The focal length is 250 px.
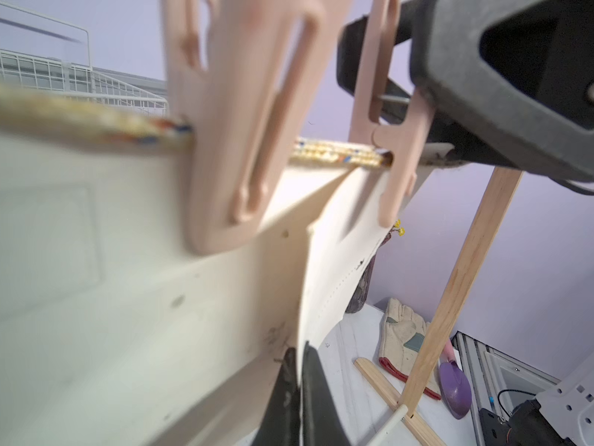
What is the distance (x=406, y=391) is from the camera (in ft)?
1.462

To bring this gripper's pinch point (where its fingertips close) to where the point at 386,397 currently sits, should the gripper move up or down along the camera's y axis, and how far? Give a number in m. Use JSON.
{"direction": "down", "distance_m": 0.259}

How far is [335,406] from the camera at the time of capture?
6.6 centimetres

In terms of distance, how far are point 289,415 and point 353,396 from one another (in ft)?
1.613

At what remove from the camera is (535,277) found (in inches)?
22.75

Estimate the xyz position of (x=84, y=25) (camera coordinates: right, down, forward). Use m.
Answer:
(-0.278, -0.243, 0.333)

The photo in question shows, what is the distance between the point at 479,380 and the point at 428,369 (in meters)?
0.284

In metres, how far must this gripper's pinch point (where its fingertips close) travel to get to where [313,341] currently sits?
0.024

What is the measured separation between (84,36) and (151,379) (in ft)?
1.487

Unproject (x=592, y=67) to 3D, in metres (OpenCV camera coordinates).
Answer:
(0.087, -0.043, 0.070)

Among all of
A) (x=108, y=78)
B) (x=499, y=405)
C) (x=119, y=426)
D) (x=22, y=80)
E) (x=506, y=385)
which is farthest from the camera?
(x=506, y=385)

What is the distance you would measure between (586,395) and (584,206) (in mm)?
387

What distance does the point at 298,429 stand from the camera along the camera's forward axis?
0.205 feet

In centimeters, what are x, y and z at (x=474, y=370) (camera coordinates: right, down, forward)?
(42.5, 33.0, 58.9)

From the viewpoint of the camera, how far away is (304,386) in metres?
0.072

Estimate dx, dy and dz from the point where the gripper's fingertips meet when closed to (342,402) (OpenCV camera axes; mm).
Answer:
(81, 255, 359)

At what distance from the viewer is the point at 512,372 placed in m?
0.610

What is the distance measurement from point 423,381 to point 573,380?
189 mm

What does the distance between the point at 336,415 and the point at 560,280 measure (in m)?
0.781

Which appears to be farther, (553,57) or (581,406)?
(581,406)

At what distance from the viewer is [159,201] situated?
47 mm

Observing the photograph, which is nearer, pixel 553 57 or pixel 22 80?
pixel 553 57

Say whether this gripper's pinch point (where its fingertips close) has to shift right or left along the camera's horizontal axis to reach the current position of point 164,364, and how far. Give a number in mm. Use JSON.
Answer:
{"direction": "left", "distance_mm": 38}

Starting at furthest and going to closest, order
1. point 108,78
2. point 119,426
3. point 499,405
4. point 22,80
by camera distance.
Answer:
1. point 499,405
2. point 108,78
3. point 22,80
4. point 119,426

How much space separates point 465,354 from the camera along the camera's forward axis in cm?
62.9

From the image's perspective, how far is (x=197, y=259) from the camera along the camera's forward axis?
5.9 centimetres

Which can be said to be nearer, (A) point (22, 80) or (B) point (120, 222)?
(B) point (120, 222)
